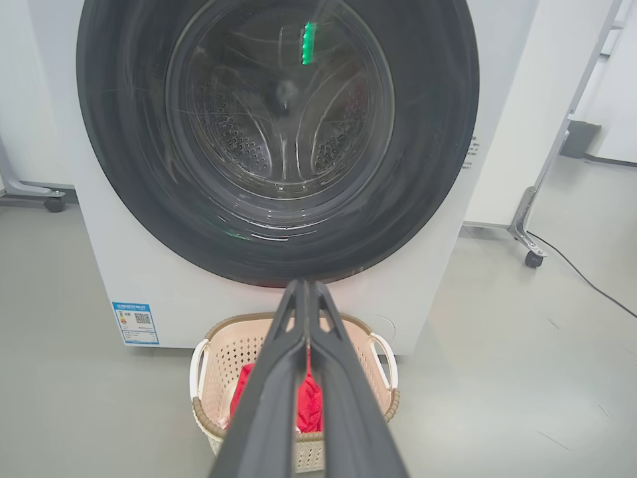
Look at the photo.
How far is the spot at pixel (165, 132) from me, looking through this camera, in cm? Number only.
41.4
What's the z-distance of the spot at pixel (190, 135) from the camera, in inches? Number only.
17.0
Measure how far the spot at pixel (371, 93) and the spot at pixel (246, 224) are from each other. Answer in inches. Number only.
9.5
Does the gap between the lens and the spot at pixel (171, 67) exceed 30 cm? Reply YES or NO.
YES.
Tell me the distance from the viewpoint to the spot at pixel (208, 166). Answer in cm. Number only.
45.0
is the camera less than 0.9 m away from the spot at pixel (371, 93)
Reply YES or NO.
YES.
